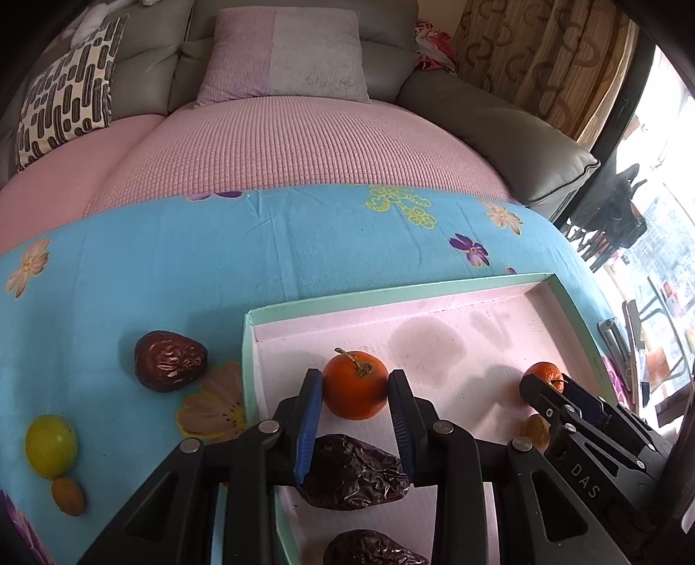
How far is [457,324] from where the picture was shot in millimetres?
190

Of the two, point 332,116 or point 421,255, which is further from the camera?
point 332,116

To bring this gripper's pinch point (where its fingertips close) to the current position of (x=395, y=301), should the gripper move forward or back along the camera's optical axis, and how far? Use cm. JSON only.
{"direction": "forward", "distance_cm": 3.6}

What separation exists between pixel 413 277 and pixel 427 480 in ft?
0.542

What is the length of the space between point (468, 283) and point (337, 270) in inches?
3.85

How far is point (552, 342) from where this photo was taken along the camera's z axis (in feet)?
0.678

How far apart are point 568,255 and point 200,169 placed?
548 millimetres

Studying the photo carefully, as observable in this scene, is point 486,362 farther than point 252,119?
No

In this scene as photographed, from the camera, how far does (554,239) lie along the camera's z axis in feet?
1.119

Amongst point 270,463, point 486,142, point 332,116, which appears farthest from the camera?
point 486,142

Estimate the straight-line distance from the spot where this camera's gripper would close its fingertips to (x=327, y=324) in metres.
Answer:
0.039

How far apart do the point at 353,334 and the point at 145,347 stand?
0.124 metres

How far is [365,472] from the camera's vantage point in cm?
10.0

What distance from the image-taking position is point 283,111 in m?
0.371

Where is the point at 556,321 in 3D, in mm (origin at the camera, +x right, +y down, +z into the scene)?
(216, 16, 222)

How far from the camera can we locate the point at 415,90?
1.980 feet

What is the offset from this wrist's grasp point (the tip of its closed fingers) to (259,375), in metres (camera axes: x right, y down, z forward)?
(-0.050, 0.002, 0.003)

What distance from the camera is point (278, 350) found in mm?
148

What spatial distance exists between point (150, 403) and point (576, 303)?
1.446 ft

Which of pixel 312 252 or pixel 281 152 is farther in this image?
pixel 281 152

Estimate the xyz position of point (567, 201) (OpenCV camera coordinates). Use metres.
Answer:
(0.544, -0.267, 0.472)

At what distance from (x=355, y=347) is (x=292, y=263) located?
79 mm

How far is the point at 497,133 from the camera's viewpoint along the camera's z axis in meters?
0.443

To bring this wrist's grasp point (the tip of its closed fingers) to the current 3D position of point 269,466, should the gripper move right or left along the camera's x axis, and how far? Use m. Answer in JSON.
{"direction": "left", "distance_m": 0.023}

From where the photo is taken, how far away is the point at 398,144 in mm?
365

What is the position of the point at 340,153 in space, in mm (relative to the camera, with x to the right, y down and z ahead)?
(-16, -203, 313)

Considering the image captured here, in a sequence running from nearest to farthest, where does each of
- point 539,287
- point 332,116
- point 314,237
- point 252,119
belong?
point 314,237 < point 539,287 < point 252,119 < point 332,116
